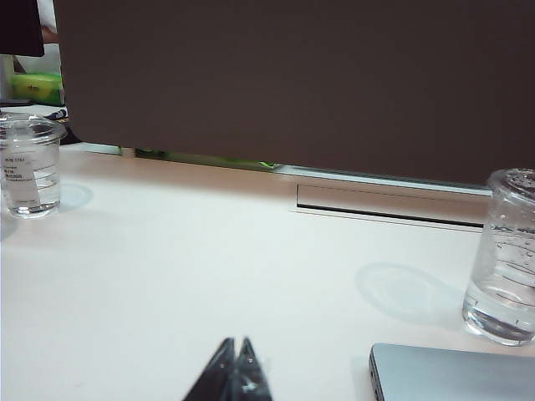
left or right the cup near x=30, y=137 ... Left.
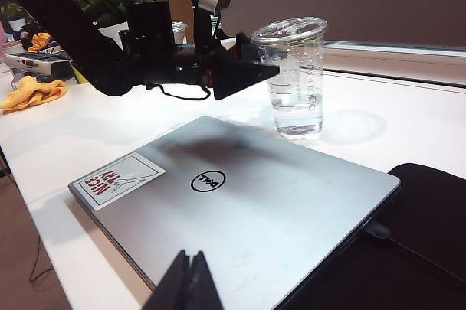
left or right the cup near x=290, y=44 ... Right.
